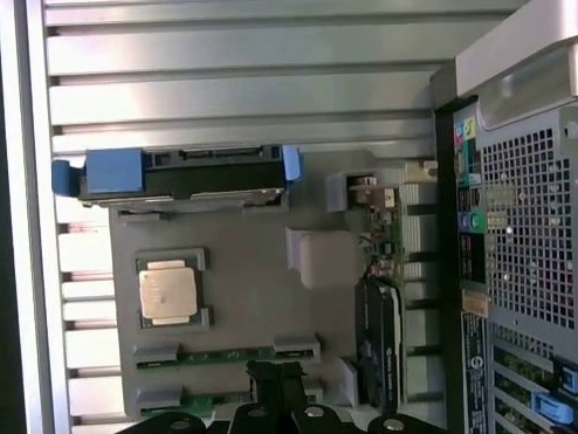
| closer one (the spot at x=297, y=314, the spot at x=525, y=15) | spot at x=525, y=15 |
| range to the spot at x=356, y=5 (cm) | 39.0 |
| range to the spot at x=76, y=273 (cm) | 36.5 |
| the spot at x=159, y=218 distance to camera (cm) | 32.8 |
